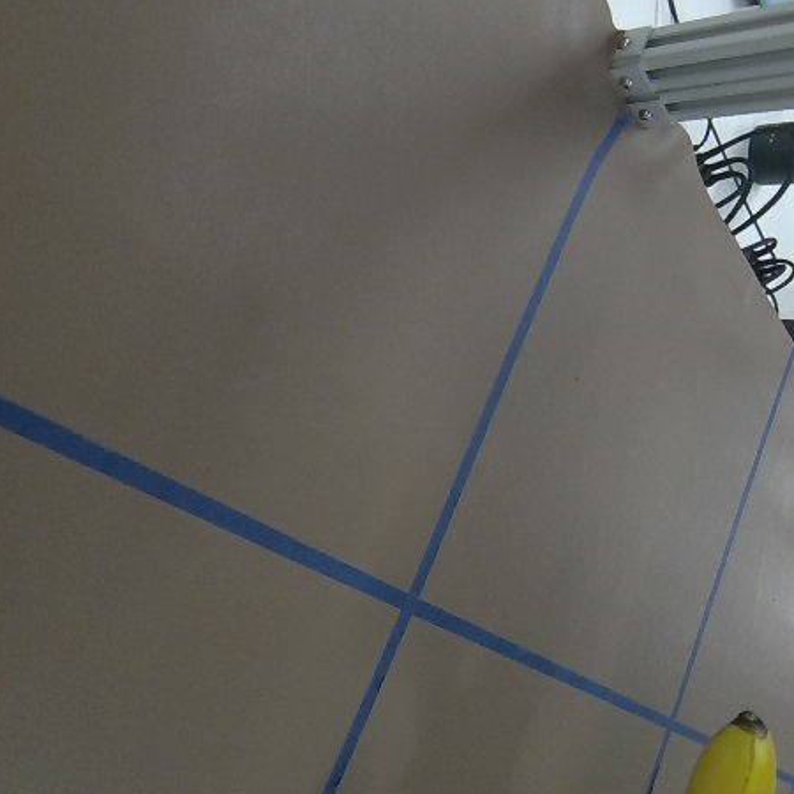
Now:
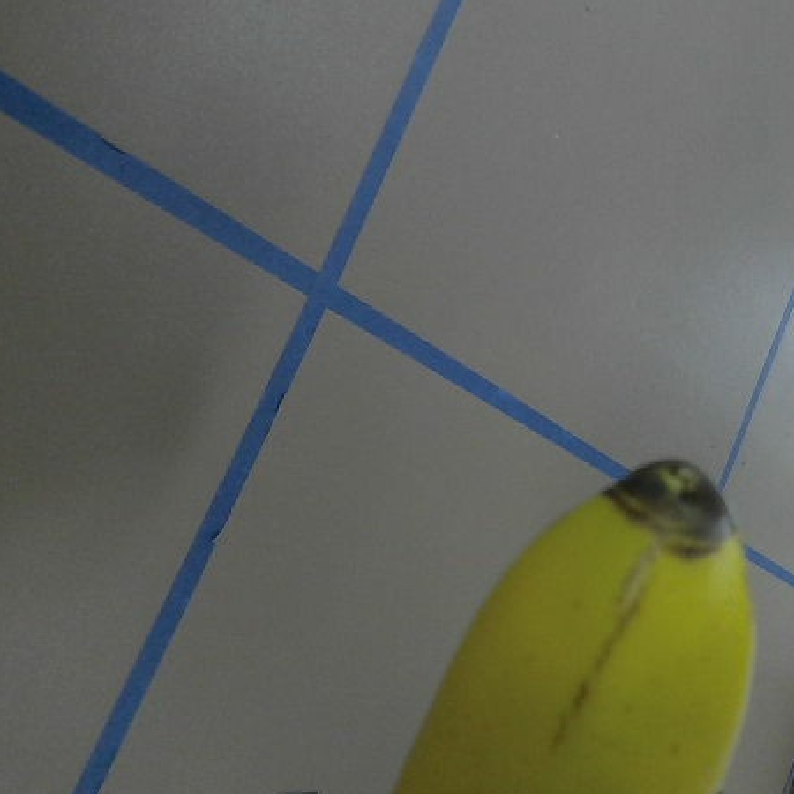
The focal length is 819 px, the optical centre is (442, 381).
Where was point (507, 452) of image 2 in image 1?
[523, 693]
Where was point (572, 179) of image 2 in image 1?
[568, 490]
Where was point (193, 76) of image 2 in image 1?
[344, 491]
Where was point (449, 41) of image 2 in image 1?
[490, 426]
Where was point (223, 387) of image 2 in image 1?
[348, 681]
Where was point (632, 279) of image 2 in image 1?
[610, 549]
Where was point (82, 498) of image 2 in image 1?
[264, 770]
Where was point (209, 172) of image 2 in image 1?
[349, 546]
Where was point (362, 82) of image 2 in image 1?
[438, 466]
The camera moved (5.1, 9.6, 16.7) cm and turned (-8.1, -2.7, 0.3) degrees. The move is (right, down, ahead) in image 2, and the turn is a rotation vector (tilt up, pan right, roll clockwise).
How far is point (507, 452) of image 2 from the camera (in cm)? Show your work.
Same point in image 1: (523, 693)
Lens distortion: small
With the camera's turn undone = (523, 693) rotated by (8.1, 2.7, -0.3) degrees = (559, 567)
Shift in y = 567 - 452 = 115 px
Pixels from centre = 567 - 381 = 186 px
Depth = (focal length * move down - pixels from centre * move ahead) / shift = (819 * 9.6 - 186 * 16.7) / 115 = (7862.4 - 3106.2) / 115 = 4756.2 / 115 = 41.4 cm
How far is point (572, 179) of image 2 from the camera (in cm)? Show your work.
Same point in image 1: (568, 490)
Lens distortion: small
With the camera's turn undone = (568, 490) rotated by (8.1, 2.7, -0.3) degrees = (607, 373)
Shift in y = 373 - 179 = 194 px
Pixels from centre = 373 - 381 = -8 px
Depth = (focal length * move down - pixels from centre * move ahead) / shift = (819 * 9.6 - (-8) * 16.7) / 194 = (7862.4 - (-133.6)) / 194 = 7996 / 194 = 41.2 cm
